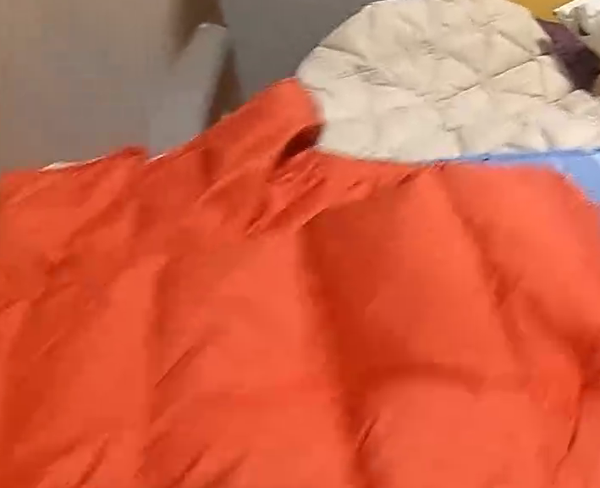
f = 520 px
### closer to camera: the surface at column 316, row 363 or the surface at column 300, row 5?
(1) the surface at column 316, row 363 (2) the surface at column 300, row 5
(1)

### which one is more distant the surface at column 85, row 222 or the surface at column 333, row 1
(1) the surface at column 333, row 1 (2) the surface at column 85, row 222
(1)

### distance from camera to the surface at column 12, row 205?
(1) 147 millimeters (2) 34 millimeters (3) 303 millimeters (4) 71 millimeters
(3)

